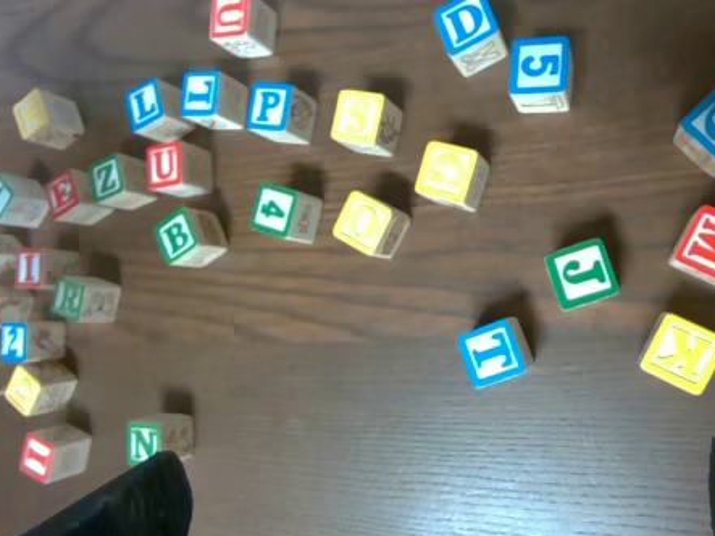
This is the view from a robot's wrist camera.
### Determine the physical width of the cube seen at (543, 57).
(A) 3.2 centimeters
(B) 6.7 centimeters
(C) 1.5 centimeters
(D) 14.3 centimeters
(A)

